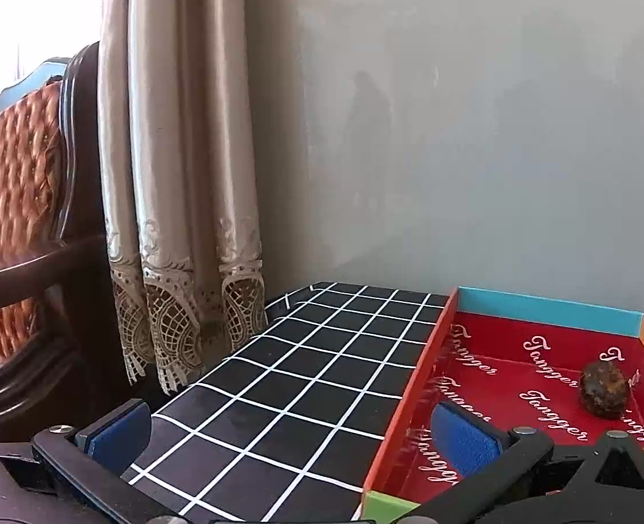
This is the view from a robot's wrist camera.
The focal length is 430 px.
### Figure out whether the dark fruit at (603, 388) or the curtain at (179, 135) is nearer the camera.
The dark fruit

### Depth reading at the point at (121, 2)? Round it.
Around 43 centimetres

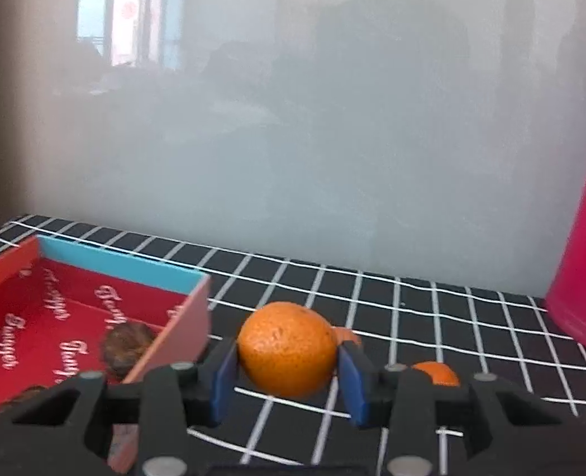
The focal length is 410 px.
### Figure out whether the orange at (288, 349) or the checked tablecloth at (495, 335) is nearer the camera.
The orange

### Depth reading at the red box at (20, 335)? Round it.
Around 27 centimetres

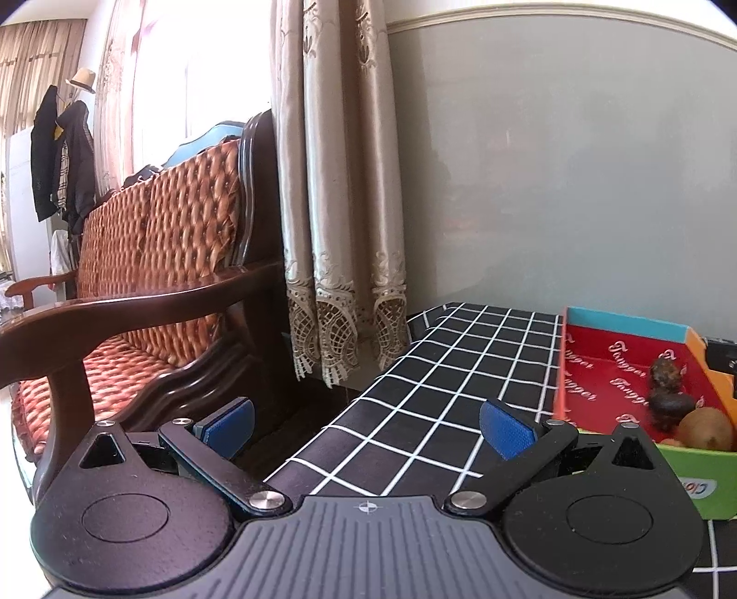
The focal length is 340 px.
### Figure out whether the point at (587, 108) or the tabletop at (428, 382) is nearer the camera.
The tabletop at (428, 382)

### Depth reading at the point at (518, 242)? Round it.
Around 53 centimetres

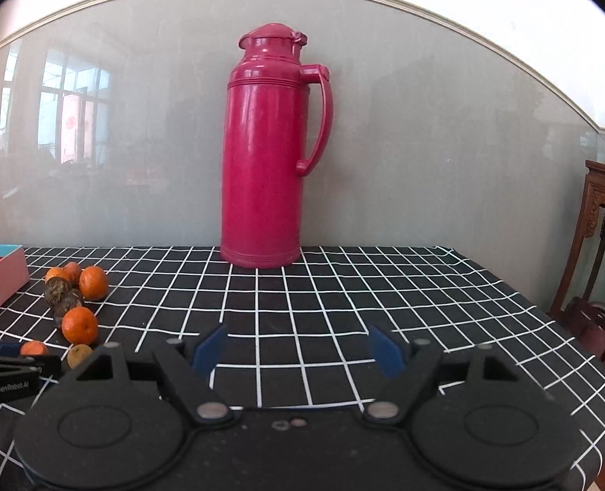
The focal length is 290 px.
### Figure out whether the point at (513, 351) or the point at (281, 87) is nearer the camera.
The point at (513, 351)

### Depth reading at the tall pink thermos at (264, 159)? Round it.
Around 40 centimetres

